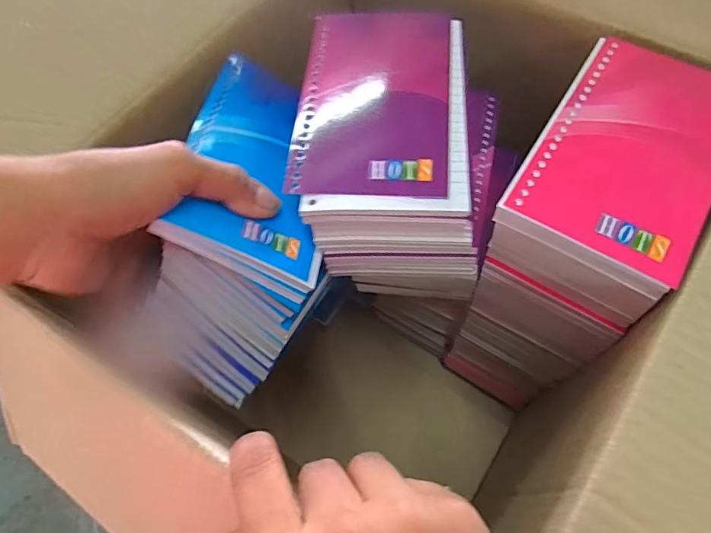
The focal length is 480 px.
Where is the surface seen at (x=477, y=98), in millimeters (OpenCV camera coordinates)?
(83, -114, 323)

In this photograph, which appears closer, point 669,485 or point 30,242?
point 669,485

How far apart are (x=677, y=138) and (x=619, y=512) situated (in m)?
0.17

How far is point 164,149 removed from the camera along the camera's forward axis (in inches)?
8.26

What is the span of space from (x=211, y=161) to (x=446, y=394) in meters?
0.32

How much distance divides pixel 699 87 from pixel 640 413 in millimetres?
176

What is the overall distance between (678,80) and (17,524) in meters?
0.62

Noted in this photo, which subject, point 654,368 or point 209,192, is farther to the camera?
point 209,192

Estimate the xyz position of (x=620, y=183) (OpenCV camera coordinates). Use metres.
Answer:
(0.125, -0.039, 0.221)

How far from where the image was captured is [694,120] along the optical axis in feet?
0.76

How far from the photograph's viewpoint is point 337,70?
0.27 metres

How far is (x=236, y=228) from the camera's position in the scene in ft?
0.79

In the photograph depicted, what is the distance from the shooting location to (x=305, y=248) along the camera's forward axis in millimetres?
254

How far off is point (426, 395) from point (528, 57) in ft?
0.97

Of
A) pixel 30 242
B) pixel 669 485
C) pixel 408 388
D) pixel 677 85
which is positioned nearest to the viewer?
pixel 669 485

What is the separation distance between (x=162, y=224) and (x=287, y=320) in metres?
0.08

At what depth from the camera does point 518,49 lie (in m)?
0.31

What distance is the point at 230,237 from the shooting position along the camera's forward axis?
237mm

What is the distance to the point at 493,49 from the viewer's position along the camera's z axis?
31.9 cm

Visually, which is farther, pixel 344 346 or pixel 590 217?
pixel 344 346

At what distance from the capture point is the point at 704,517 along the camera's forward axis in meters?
0.16

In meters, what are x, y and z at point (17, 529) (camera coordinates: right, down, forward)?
(-0.311, 0.242, 0.458)

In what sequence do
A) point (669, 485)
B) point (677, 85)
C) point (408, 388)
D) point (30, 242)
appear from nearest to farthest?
point (669, 485), point (30, 242), point (677, 85), point (408, 388)
